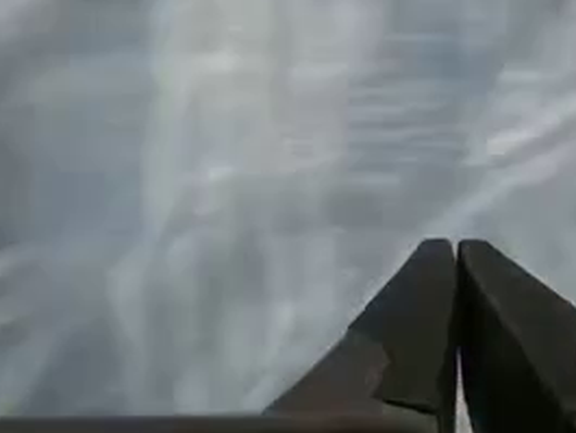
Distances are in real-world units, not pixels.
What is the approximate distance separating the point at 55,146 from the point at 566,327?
0.19m

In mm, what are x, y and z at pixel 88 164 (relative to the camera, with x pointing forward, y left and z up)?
(228, 61, 17)

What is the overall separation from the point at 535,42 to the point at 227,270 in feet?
0.54

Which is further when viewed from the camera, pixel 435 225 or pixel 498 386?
pixel 435 225

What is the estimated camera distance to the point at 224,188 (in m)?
0.24

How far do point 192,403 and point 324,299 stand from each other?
0.05 metres

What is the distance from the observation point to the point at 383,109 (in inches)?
10.46

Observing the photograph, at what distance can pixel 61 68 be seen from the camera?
0.747 feet

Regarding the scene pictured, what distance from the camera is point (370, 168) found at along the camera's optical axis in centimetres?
26.2

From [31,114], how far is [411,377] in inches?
7.41

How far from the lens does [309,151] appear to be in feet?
0.84

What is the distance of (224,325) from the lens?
237 millimetres

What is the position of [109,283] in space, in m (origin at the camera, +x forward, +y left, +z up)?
(0.230, 0.054, -0.020)

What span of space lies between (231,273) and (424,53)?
0.11 metres

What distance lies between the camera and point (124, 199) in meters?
0.23

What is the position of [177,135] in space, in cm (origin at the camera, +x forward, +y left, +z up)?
(23.4, 3.5, 2.6)

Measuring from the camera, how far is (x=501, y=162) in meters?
0.28

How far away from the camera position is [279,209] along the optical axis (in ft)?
0.81

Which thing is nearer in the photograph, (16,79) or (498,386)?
(498,386)

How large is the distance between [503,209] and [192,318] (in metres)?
0.13
